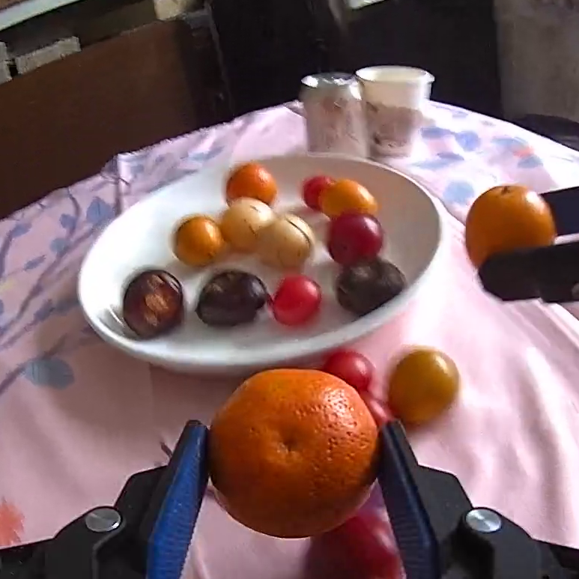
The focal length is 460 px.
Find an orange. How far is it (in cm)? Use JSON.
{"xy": [296, 436], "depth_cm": 10.7}
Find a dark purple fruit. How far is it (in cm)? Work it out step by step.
Location: (366, 284)
Edge pixels: (338, 301), (394, 266)
Apparent size = √((394 - 338)² + (301 - 266)²) = 66 px
Actual size ≈ 3.9 cm
Depth = focal length · actual size / apparent size = 460 · 3.9 / 66 = 27.2 cm
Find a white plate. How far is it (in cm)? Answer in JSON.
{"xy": [138, 240], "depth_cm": 35.6}
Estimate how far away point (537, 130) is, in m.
1.223
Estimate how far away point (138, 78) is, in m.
0.960
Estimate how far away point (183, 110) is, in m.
1.050
